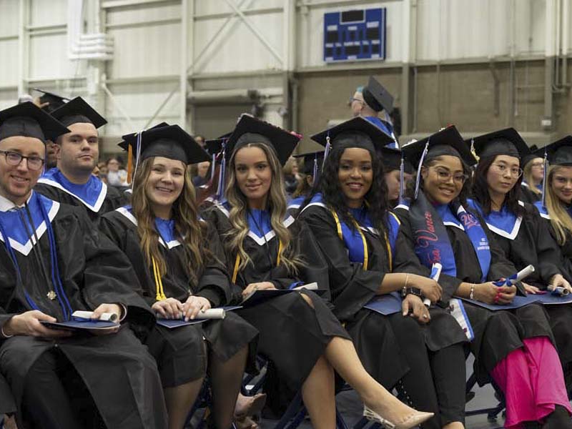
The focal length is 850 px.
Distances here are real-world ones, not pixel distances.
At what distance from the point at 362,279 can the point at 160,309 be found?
1.00m

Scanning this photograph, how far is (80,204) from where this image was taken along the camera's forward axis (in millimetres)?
4645

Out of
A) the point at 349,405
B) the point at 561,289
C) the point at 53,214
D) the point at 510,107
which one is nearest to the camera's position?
the point at 53,214

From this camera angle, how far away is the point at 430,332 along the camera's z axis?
3767mm

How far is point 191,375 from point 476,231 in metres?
1.84

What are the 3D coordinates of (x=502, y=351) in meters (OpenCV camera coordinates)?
(0.97, 0.61, 3.81)

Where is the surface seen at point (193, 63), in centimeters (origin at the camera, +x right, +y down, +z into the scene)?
(-175, -286, 1612)

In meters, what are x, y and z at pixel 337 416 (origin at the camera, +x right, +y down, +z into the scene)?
(0.23, 0.88, 3.70)

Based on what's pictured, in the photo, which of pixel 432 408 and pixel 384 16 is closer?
pixel 432 408

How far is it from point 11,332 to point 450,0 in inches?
477

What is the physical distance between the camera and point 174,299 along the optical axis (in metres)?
3.53

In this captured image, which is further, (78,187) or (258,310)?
(78,187)

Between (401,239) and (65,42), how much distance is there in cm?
1482

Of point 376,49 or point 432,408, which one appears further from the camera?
point 376,49

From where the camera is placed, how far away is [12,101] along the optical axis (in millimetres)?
18498

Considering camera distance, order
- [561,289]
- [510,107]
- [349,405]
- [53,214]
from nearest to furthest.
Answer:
[53,214]
[561,289]
[349,405]
[510,107]

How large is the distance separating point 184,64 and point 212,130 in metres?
1.35

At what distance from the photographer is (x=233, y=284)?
12.9 feet

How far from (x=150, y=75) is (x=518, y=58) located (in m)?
7.09

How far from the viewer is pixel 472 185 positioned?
15.4ft

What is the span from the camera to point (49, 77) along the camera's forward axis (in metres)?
17.8

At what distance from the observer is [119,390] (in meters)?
2.96

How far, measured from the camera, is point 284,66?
15001mm
